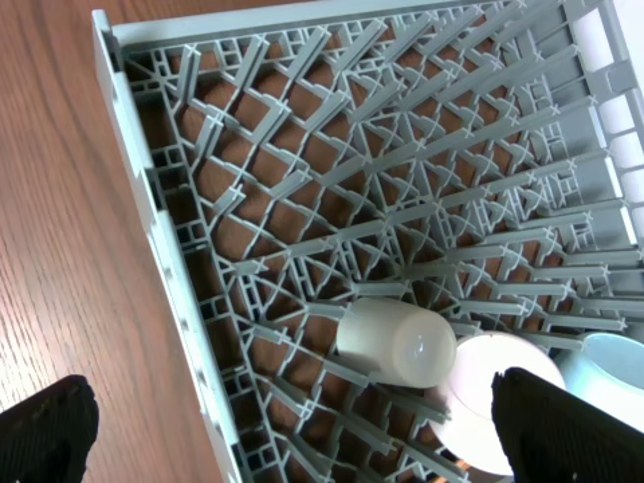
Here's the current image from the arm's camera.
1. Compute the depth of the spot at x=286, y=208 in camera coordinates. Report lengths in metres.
0.405m
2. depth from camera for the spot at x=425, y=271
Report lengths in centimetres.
44.4cm
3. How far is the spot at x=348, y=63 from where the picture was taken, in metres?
0.438m
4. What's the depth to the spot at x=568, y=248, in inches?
21.1in
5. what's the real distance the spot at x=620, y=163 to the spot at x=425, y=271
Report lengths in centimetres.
26.4cm
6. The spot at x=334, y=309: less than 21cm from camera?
no
